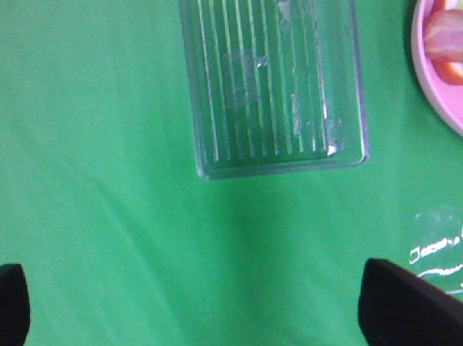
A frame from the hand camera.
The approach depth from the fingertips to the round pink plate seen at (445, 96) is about 0.248 meters.
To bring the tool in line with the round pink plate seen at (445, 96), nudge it right.
